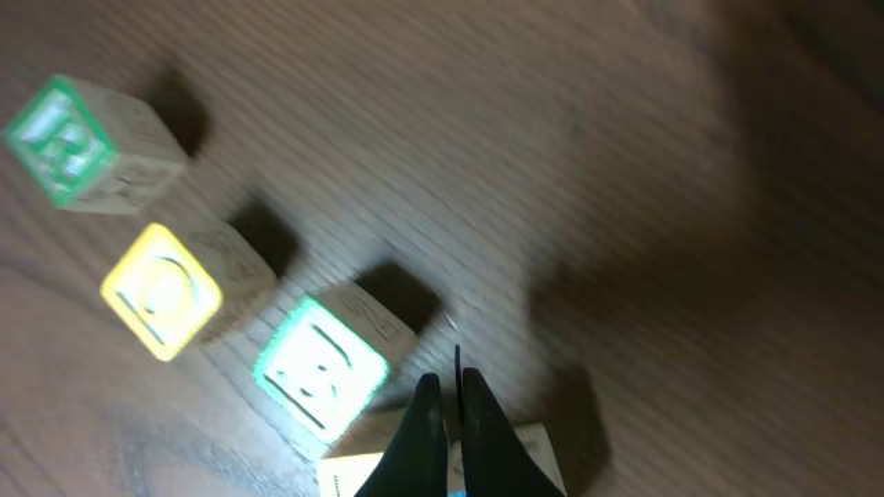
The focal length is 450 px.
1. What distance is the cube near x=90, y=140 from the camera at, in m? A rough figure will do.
0.13 metres
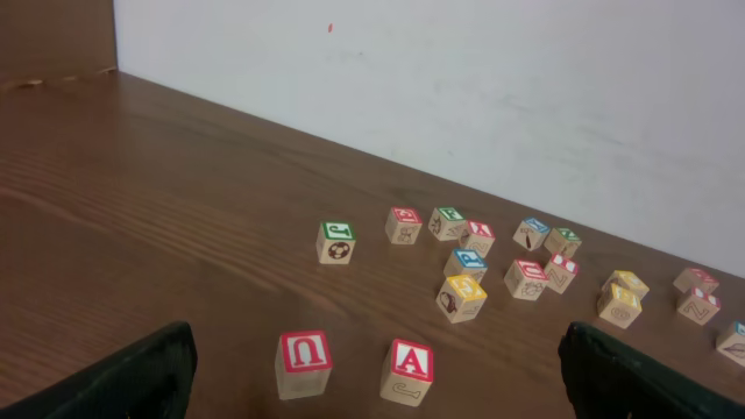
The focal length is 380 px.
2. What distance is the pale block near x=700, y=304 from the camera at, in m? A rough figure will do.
0.45 metres
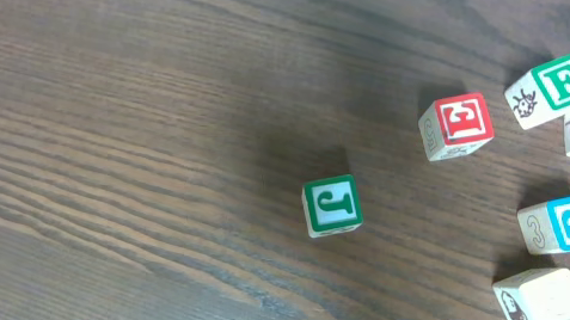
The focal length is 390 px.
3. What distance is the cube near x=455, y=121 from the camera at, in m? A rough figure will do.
0.23 metres
